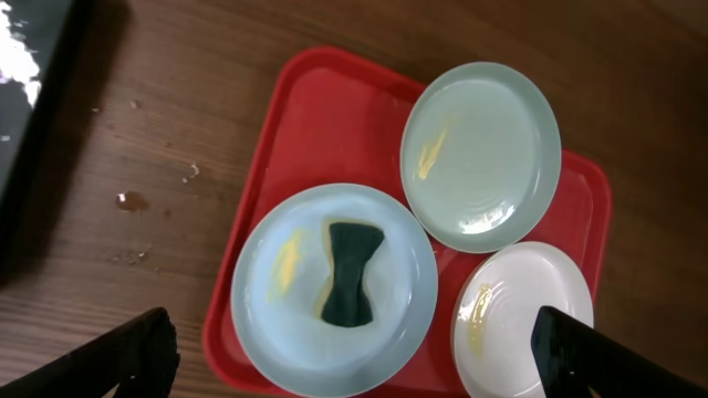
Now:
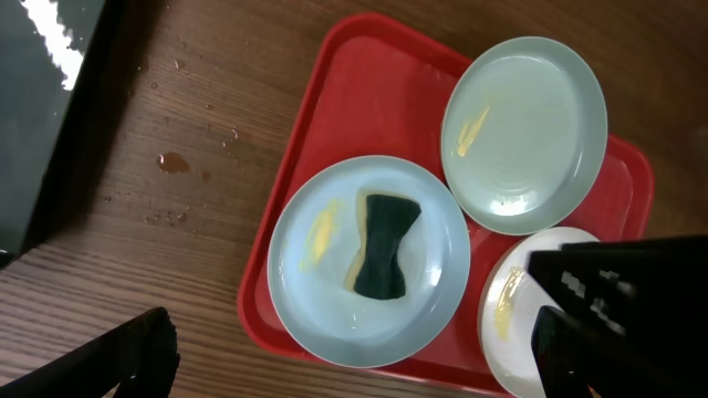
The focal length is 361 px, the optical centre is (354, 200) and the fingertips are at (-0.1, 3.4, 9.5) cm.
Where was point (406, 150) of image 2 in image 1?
[367, 177]
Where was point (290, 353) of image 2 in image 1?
[259, 388]
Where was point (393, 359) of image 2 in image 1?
[366, 387]
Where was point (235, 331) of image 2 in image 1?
[200, 369]
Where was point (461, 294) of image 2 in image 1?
[431, 316]
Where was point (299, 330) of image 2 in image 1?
[266, 363]
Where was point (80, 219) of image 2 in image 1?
[35, 264]
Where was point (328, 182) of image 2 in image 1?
[290, 213]
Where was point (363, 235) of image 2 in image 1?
[330, 262]
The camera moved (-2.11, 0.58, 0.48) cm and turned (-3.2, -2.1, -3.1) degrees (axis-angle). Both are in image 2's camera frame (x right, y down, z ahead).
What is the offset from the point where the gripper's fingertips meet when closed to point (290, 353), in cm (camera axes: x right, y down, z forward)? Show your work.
Same point in image 1: (259, 388)
Lens distortion: small
With the camera's turn undone = (259, 388) rotated by (3.2, 2.1, 3.1) degrees = (266, 357)
Shift in x = 266 - 290 = -24 px
Pixels from centre = 266 - 354 = -88 px
Depth = (focal length * move right - pixels from centre * move ahead) / shift = (361 * (-2.11) - (-88) * 0.48) / (-24) = (-761.71 - (-42.24)) / (-24) = -719.47 / (-24) = 30.0 cm
Right of the camera = (x - centre x) * depth / focal length = (290 - 354) * 30.0 / 361 = -5.3 cm
Down from the camera = (y - centre y) * depth / focal length = (353 - 200) * 30.0 / 361 = 12.7 cm
Offset = (right, down, depth) - fingertips = (-5.3, 12.7, 30.0) - (-0.1, 3.4, 9.5) = (-5.2, 9.3, 20.5) cm
Would the fingertips close on that exact spot? no
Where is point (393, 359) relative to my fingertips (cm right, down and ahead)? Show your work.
Same point in image 1: (366, 387)
Lens distortion: small
With the camera's turn undone = (366, 387) rotated by (3.2, 2.1, 3.1) degrees = (369, 363)
Shift in x = 369 - 393 = -24 px
Pixels from centre = 369 - 354 = 15 px
Depth = (focal length * move right - pixels from centre * move ahead) / shift = (361 * (-2.11) - 15 * 0.48) / (-24) = (-761.71 - 7.2) / (-24) = -768.91 / (-24) = 32.0 cm
Right of the camera: about 3.5 cm
Down from the camera: about 14.3 cm
Offset = (right, down, depth) - fingertips = (3.5, 14.3, 32.0) - (-0.1, 3.4, 9.5) = (3.6, 10.9, 22.5) cm
Would the fingertips close on that exact spot? no
